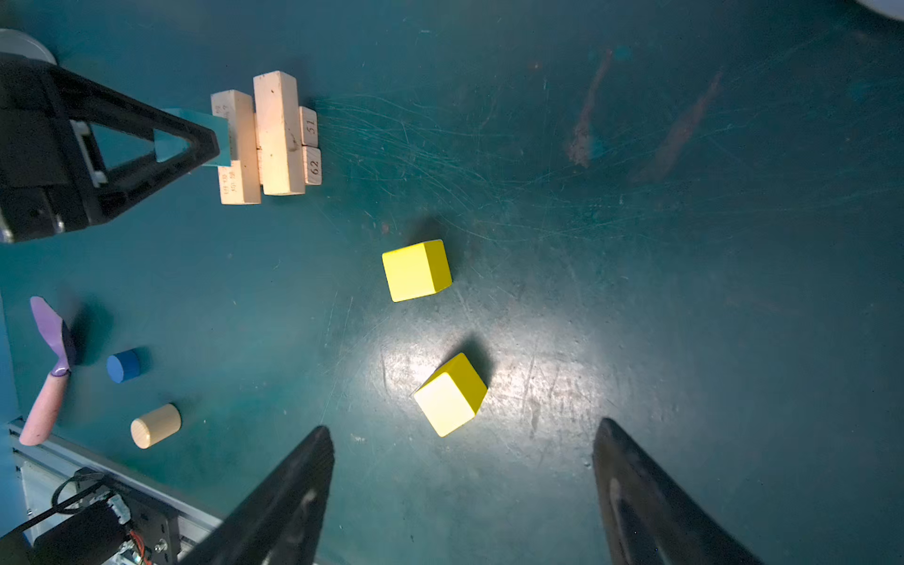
Which side border of the image, left or right, has more space between it and the short tan wooden cylinder located at (156, 425)?
=> right
If something struck the short tan wooden cylinder located at (156, 425) on its left as seen in the photo, would the short tan wooden cylinder located at (156, 425) move toward the edge or the middle of the frame?
=> the middle
